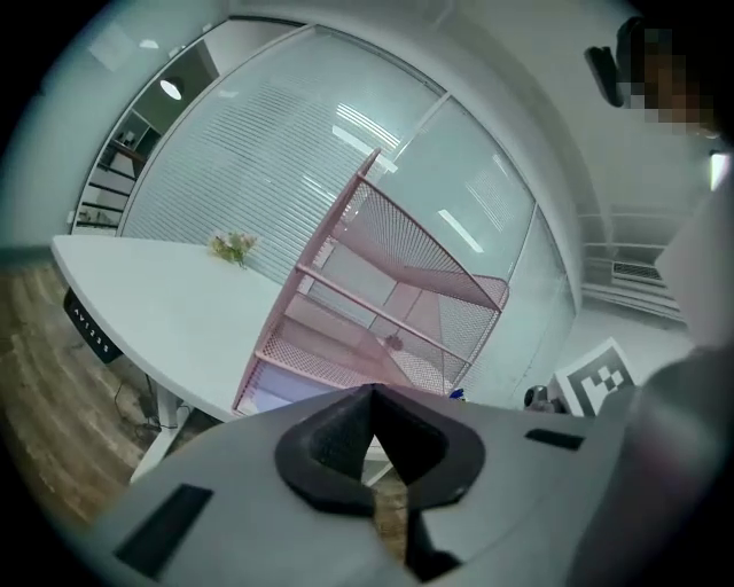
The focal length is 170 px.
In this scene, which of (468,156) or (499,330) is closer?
(468,156)

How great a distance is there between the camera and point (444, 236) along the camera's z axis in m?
0.810

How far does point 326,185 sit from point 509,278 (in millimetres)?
1235

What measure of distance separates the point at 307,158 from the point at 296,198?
18.8 centimetres

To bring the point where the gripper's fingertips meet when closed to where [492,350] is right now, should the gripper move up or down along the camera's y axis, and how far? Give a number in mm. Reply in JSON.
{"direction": "down", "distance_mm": 318}

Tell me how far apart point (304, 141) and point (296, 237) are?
43.6 cm

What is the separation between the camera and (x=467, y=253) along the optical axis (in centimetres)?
86.6

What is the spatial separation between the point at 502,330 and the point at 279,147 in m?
1.660

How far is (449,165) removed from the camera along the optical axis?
2.432 ft

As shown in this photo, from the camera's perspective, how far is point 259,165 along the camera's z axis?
542mm

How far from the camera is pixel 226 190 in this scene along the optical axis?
52.6cm

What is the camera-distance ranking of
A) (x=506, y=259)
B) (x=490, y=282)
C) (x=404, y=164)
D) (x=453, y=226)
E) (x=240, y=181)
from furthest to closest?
(x=506, y=259)
(x=453, y=226)
(x=404, y=164)
(x=240, y=181)
(x=490, y=282)

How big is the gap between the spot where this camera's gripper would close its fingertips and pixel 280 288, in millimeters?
633

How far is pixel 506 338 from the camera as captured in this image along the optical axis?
3.513 feet

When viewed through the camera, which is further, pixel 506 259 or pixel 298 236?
pixel 506 259

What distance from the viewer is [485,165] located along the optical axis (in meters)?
0.794

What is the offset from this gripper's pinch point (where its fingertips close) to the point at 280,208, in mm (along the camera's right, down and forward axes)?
(-366, -414, 496)

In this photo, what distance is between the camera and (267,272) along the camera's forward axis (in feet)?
2.088

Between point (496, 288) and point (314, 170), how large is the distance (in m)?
0.767

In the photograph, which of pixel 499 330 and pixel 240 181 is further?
pixel 499 330

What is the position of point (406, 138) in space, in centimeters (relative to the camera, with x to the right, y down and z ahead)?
(18.0, -78.4, 66.1)

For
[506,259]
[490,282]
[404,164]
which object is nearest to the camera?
[490,282]

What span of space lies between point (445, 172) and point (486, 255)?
1.726 ft

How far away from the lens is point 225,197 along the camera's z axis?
53.1 cm

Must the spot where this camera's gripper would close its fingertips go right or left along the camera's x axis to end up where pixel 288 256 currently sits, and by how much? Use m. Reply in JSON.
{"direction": "left", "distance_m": 0.333}

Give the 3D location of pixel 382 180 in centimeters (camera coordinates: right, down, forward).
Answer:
(5.7, -52.2, 68.2)

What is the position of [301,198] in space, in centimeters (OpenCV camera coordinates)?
(-27.7, -40.1, 61.9)
